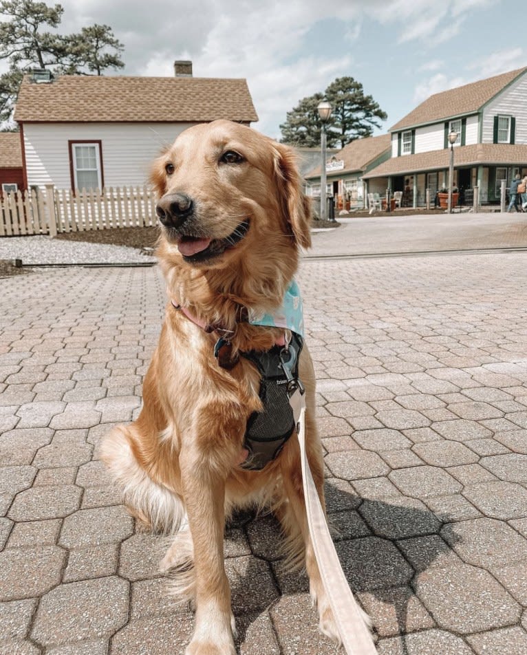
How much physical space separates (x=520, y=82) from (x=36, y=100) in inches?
1211

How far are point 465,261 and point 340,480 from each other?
10.3 meters

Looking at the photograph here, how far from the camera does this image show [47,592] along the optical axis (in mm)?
2121

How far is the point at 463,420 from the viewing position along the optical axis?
3723 mm

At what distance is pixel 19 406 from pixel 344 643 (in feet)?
11.2

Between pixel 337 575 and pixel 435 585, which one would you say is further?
pixel 435 585

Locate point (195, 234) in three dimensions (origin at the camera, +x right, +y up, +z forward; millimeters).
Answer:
(-256, 345, 1950)

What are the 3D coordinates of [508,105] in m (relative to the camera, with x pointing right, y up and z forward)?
(16.62, 15.08, 35.50)

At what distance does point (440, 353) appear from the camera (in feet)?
17.5

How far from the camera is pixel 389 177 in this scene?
41.8 m

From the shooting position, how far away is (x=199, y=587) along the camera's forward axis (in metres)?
1.93

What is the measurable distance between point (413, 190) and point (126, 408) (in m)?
39.7

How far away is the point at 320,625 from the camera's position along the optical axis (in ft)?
6.38

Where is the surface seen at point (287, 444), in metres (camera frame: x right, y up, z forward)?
(0.10, -0.48, 2.13)

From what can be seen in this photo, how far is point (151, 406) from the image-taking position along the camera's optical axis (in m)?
2.44

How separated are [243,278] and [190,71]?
27546mm

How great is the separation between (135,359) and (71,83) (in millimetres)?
22284

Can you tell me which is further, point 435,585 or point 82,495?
point 82,495

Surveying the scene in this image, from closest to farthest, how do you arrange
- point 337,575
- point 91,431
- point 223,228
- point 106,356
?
point 337,575, point 223,228, point 91,431, point 106,356

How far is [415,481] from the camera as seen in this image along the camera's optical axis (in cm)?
294

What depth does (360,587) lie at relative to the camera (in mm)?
2135

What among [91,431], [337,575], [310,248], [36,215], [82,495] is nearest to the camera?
[337,575]
